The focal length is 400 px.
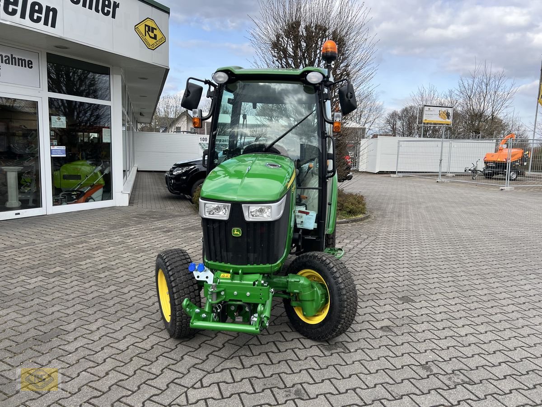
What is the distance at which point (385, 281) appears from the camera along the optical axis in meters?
5.07

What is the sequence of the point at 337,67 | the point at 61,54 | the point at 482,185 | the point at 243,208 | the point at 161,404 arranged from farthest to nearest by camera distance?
the point at 482,185 → the point at 337,67 → the point at 61,54 → the point at 243,208 → the point at 161,404

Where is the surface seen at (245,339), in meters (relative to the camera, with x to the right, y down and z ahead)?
(-0.22, 1.17, 3.41)

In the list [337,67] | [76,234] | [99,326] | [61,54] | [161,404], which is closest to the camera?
[161,404]

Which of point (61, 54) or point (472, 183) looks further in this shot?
point (472, 183)

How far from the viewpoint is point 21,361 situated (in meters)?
3.00

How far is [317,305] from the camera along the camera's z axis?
3250 millimetres

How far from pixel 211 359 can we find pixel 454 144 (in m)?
24.4

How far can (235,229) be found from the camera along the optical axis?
308 centimetres

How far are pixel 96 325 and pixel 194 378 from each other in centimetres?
131

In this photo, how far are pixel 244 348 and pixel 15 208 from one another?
22.7 feet

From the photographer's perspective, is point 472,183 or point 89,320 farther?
point 472,183

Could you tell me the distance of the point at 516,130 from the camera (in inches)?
1268

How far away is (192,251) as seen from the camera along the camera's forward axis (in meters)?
6.16

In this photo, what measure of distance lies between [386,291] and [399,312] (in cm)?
60

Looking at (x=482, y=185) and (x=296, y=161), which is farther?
(x=482, y=185)

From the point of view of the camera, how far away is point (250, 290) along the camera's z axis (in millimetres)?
2988

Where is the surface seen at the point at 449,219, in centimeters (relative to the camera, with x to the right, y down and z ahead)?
(440, 39, 977)

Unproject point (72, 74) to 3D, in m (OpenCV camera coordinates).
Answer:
(-4.44, -2.88, 8.87)

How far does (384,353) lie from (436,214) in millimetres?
8166

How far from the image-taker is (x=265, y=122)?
401 centimetres

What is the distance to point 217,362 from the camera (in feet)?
9.96

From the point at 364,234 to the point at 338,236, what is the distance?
662 millimetres
